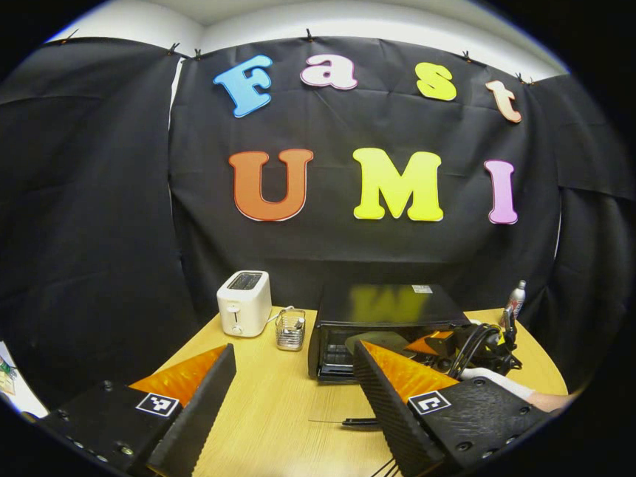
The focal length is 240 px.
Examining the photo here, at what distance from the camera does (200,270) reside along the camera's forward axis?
33.20 inches

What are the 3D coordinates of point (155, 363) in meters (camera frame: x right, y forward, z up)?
(-0.639, 0.646, -0.563)

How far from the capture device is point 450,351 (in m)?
0.28

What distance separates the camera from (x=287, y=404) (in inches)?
14.21

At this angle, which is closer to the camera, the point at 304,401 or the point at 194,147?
the point at 304,401

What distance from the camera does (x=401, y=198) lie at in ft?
2.50

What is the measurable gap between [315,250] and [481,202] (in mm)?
662

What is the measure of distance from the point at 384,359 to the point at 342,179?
0.71m

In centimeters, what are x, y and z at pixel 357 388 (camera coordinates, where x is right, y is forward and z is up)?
(9.3, 41.1, -36.4)

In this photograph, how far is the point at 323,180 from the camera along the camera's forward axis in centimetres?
76.3

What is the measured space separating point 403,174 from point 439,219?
8.61 inches

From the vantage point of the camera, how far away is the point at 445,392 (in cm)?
6.6

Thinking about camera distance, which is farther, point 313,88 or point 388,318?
point 313,88

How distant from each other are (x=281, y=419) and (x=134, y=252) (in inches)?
28.27

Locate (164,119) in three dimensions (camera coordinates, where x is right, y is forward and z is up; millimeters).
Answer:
(-570, 653, 531)

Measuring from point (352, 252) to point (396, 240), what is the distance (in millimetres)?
158

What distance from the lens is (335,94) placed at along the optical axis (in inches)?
27.13

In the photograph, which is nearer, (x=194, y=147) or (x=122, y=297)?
(x=122, y=297)

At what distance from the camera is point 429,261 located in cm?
77.5

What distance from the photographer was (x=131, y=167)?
0.58 m

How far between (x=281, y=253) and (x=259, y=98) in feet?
2.15
